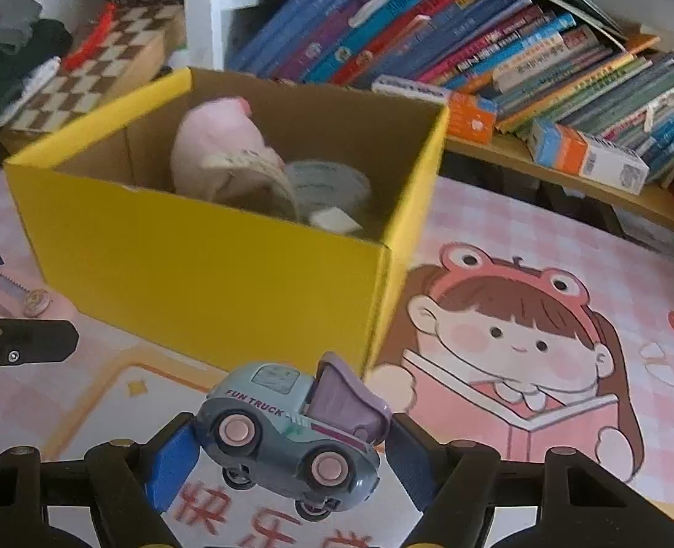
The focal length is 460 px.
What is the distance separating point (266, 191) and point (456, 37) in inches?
13.65

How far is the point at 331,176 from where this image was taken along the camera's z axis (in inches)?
14.63

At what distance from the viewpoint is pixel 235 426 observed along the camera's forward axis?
11.7 centimetres

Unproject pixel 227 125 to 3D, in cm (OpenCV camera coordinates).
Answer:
(-7.9, -11.2, 32.1)

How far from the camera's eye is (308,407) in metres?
0.127

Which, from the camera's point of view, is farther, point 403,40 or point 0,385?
point 403,40

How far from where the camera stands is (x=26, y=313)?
170 mm

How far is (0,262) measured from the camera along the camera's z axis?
0.201 m

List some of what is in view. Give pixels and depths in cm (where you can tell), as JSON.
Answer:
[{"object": "grey-blue toy truck", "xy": [293, 438], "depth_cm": 11.8}, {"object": "white eraser", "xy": [337, 219]}, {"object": "box", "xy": [207, 267], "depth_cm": 21.3}, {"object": "pink plush", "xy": [214, 149], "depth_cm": 31.3}, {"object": "pink cartoon desk mat", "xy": [520, 347], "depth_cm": 30.8}, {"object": "tape roll", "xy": [330, 180]}]

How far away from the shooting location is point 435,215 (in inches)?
16.93

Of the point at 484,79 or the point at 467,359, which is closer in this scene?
the point at 467,359

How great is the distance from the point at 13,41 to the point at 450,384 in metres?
0.683

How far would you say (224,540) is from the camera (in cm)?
18.7

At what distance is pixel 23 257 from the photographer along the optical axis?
333 millimetres

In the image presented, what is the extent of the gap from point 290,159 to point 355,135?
6.6cm

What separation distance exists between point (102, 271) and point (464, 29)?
467mm

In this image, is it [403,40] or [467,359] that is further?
[403,40]

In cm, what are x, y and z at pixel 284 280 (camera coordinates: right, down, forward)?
(-2.3, 0.3, 20.2)
